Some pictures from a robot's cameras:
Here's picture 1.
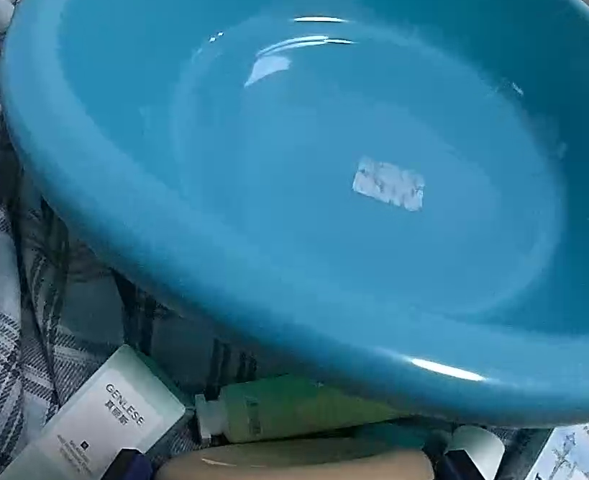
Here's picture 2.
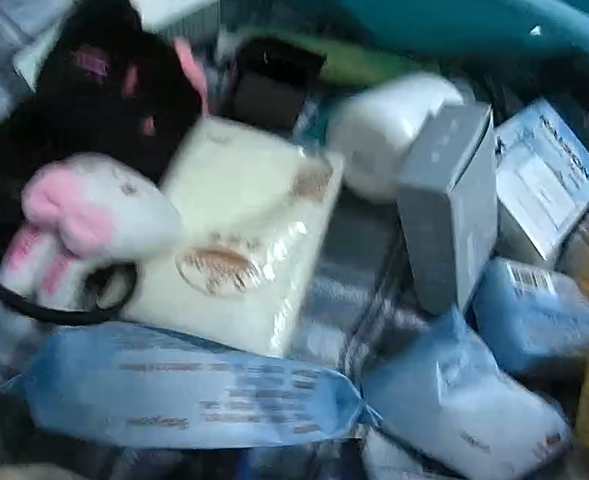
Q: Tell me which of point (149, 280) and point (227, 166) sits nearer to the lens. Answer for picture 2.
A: Point (149, 280)
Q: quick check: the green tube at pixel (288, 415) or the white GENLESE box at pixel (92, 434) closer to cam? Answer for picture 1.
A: The white GENLESE box
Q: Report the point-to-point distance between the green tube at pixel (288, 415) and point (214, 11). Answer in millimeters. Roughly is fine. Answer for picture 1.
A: 233mm
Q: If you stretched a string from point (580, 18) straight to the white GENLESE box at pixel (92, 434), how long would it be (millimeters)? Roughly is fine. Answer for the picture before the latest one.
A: 355mm
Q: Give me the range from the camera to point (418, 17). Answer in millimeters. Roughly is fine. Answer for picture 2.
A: 179mm
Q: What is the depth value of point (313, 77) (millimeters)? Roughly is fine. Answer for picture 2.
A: 151mm
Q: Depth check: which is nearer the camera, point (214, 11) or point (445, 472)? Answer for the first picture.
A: Point (445, 472)
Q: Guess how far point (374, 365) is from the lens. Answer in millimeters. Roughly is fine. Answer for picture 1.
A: 80mm
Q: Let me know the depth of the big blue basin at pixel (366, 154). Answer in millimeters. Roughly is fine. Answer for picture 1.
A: 236mm
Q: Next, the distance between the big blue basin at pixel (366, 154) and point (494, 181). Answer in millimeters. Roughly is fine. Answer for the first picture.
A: 79mm
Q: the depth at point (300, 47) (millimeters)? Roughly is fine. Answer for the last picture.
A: 151mm
